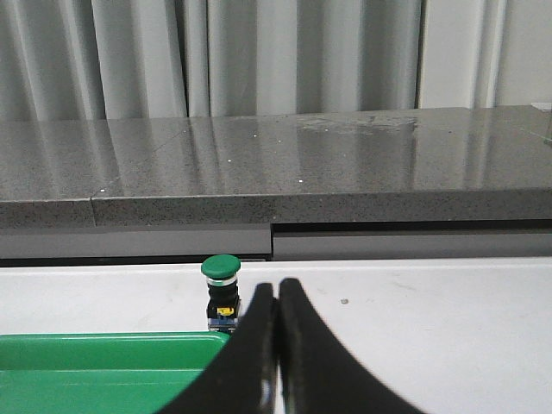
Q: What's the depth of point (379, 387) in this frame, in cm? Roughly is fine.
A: Maybe 7 cm.
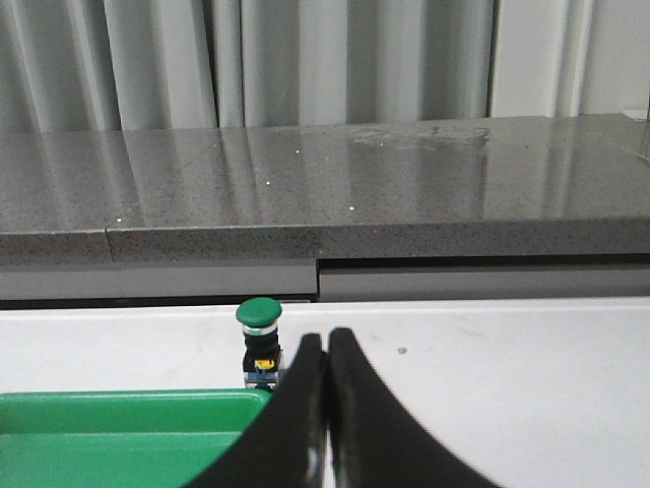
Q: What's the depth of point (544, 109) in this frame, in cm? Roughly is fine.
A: Maybe 108 cm.
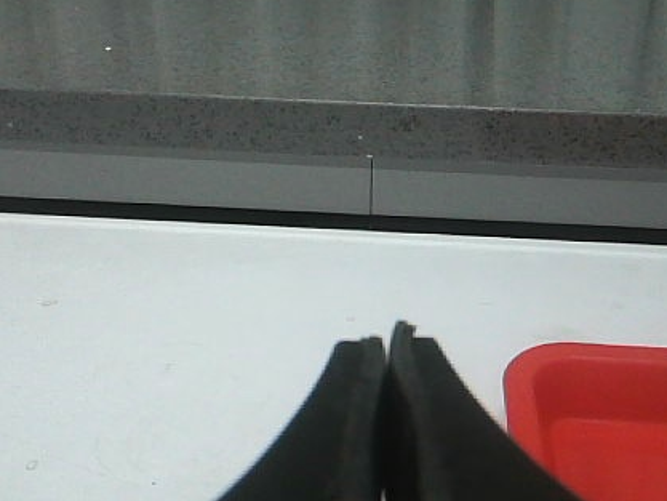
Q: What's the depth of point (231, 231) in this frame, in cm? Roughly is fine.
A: Maybe 57 cm.
